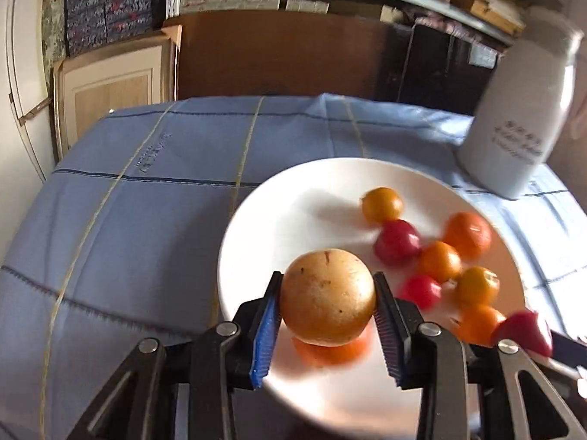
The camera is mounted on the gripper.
**Assuming they are the same real size, which would fill less of this camera's frame, the tan round fruit at (327, 289) or the white jug?
Options: the white jug | the tan round fruit**
the white jug

**To turn away from the white jug, should the wrist camera pan left or right?
Options: right | left**
left

**A rope from the camera is just long enough to reach the tan round fruit at (327, 289). Would it reach the white jug too?
Options: yes | no**
no

**If a spotlight crossed the photo starting at the right edge, would it light the white jug after or before lighting the centre?
Options: before | after**
before

**If you cut the picture in two and binned the half without the red tomato at (397, 244), which half, left or right, did you bin?
Options: right | left**
left

